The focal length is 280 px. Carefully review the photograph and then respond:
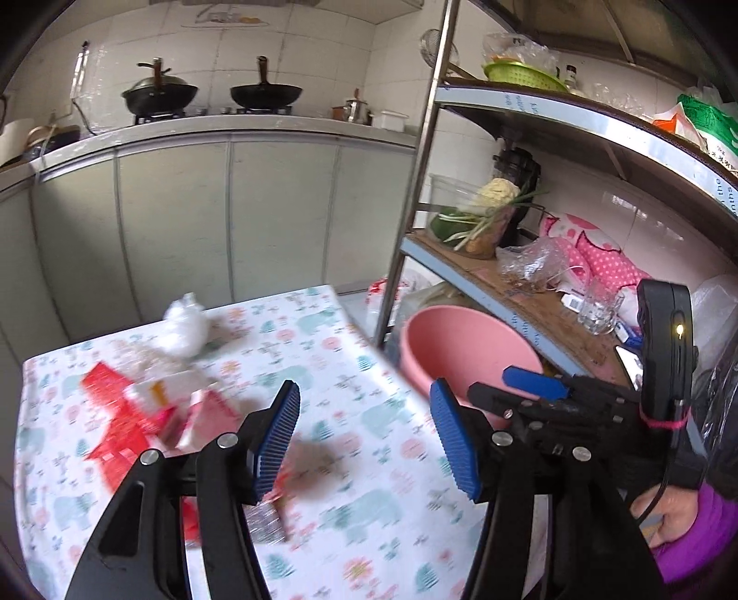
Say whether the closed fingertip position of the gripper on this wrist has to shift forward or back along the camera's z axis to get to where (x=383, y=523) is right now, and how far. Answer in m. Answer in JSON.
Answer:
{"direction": "forward", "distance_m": 0.056}

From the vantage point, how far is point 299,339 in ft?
1.174

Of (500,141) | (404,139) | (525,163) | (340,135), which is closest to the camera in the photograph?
(525,163)

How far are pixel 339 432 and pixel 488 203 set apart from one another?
512 millimetres

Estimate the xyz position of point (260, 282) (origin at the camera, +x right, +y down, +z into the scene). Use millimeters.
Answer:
(-422, -127, 1073)

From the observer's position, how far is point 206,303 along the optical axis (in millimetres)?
979

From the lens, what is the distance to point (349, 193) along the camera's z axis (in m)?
1.053

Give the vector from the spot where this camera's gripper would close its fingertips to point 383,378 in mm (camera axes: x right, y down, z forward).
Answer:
(19, 39, 190)

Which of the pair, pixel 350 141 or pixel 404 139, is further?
pixel 404 139

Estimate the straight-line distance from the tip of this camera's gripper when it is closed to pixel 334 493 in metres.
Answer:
0.141

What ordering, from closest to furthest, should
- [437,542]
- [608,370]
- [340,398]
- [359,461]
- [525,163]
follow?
[437,542], [359,461], [340,398], [608,370], [525,163]

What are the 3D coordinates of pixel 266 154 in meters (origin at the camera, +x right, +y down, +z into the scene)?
(-0.333, -0.532, 0.799)

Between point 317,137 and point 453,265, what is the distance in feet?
2.253

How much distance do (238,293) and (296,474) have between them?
96.5 centimetres

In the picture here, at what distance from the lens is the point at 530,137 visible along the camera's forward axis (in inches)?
25.78

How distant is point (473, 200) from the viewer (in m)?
0.531

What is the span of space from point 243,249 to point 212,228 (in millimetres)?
146

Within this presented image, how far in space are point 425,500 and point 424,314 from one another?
0.938 feet

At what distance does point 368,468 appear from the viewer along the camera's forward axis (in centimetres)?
23.0

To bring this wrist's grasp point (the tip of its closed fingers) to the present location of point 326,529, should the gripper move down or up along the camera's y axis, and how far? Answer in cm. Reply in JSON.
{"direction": "down", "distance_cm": 13.5}

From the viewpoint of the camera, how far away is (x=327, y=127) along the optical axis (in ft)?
2.734

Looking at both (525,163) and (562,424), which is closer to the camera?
(562,424)

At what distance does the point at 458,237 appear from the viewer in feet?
1.963

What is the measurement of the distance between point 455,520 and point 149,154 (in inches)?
42.02

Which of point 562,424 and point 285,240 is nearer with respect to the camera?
point 562,424

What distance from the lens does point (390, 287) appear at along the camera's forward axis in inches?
30.92

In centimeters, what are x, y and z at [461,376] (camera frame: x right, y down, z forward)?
(18.3, 12.1, 52.0)
